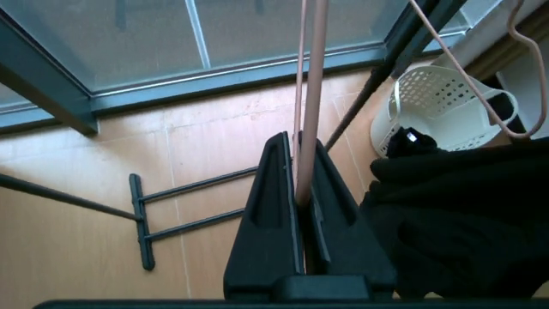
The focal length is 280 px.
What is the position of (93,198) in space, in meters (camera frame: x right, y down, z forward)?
(-0.780, 0.191, 1.212)

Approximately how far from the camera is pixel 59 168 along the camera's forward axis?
1.254 metres

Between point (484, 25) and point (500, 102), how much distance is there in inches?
12.74

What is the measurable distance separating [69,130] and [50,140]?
0.089 metres

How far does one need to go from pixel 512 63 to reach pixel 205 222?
1.673 m

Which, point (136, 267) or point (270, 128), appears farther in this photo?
point (270, 128)

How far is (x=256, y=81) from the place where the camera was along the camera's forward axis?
1.387 m

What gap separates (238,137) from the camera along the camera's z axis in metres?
1.349

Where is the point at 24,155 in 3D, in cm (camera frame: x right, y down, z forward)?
(-113.2, 0.4, 126.6)

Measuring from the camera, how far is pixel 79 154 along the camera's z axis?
1.281m

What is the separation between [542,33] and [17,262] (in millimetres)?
2252

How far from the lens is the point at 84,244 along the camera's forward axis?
114.1 cm

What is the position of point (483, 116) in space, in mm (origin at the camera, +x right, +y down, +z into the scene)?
(857, -157, 1112)

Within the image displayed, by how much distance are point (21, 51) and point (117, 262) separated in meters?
0.819

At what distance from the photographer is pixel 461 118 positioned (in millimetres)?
1214

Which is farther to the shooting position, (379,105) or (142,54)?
(379,105)

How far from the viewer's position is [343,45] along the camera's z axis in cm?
143.3

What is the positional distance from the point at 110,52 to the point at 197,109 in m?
0.433

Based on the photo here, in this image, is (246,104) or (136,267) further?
(246,104)

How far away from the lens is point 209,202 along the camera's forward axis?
4.047 feet

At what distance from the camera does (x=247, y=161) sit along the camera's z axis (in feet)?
4.303
